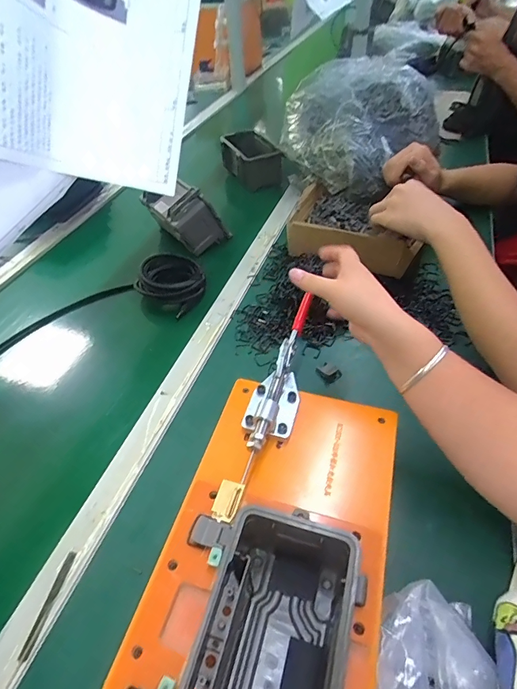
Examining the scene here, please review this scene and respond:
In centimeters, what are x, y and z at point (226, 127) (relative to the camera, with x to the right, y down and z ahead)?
(-12.3, -83.7, 156.4)

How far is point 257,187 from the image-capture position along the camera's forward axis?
953 millimetres

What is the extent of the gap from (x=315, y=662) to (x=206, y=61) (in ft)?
5.353

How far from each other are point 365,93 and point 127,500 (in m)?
0.802

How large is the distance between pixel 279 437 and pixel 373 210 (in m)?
0.401

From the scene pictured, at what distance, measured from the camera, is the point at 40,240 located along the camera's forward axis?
84.5 cm

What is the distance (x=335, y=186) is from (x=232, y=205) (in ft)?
1.070

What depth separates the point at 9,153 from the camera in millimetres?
282

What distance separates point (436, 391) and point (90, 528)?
0.382 m

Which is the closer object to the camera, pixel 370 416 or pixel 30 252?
pixel 370 416

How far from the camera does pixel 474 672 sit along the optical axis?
0.936 feet

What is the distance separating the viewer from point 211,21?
128.5 centimetres

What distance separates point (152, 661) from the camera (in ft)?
0.885

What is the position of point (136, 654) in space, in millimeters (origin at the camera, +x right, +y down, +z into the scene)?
(-82, 209, 274)

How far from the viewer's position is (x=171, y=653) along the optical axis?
0.273 m

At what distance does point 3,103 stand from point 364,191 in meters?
0.624

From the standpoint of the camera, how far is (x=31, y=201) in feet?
1.044

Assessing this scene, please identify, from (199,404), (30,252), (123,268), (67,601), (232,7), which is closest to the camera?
(67,601)

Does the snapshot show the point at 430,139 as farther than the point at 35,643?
Yes

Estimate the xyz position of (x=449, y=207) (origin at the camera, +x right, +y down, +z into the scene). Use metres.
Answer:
(0.256, -0.183, 0.543)

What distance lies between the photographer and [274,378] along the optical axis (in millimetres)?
424

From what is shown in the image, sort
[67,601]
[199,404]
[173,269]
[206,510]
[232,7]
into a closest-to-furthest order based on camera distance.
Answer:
[206,510], [67,601], [199,404], [173,269], [232,7]

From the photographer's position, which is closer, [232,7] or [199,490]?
[199,490]
